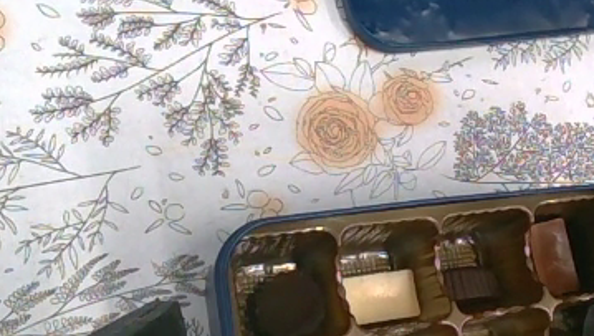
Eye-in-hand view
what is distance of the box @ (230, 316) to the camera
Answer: 25.8 cm
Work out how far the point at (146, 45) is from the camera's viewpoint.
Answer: 33.7 cm
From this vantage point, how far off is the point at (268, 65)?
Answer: 34.5 cm
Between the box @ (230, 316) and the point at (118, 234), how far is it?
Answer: 7.8 cm
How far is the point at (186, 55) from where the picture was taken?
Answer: 33.9 cm
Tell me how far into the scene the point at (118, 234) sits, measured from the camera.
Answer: 31.2 cm
